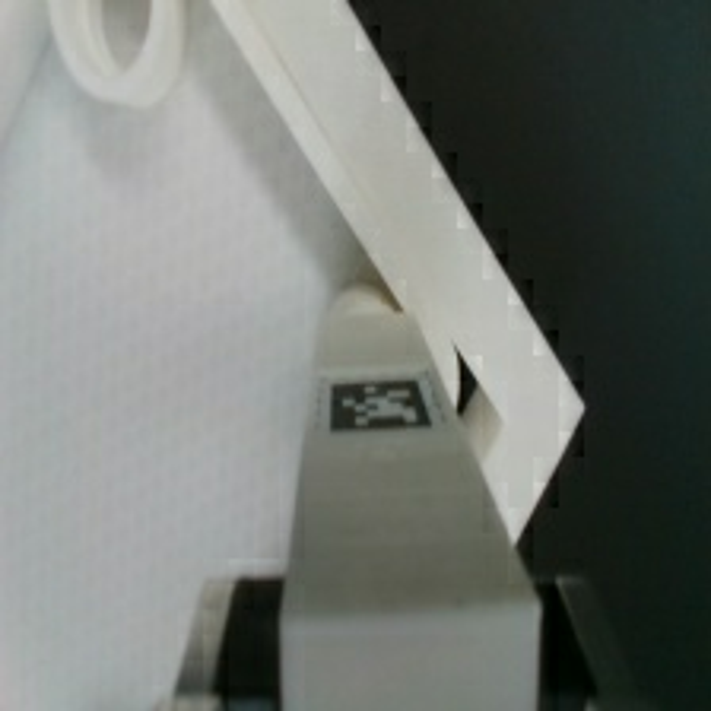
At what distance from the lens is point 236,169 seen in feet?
0.585

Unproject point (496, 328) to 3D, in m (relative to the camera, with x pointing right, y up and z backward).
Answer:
(0.045, 0.004, -0.164)

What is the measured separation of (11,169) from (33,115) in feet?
0.044

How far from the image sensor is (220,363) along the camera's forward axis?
18.6 cm

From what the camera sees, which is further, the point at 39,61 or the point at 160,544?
the point at 160,544

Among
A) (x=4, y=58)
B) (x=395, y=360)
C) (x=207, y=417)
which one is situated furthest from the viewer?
(x=207, y=417)

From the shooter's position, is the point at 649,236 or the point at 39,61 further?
the point at 649,236

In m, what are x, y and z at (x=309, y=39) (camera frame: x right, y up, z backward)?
(-0.015, 0.052, -0.150)

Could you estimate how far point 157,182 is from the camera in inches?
6.99

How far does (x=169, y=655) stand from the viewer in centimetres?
19.9

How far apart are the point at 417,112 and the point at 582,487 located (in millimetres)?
107

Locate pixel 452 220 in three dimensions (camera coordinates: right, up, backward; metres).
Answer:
(0.029, 0.023, -0.159)

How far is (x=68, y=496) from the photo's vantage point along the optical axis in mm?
189

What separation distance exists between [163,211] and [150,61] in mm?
34

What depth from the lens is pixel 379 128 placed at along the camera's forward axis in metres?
0.154

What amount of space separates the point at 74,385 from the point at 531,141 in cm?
17.5

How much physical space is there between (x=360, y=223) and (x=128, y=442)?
0.101m

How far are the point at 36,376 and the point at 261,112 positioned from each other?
99 mm

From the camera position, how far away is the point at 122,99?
0.505 feet

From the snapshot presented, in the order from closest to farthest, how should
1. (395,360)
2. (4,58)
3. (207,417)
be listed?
1. (395,360)
2. (4,58)
3. (207,417)

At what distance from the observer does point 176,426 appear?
0.618ft

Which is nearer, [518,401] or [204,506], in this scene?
[518,401]

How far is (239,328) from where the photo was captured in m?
0.185
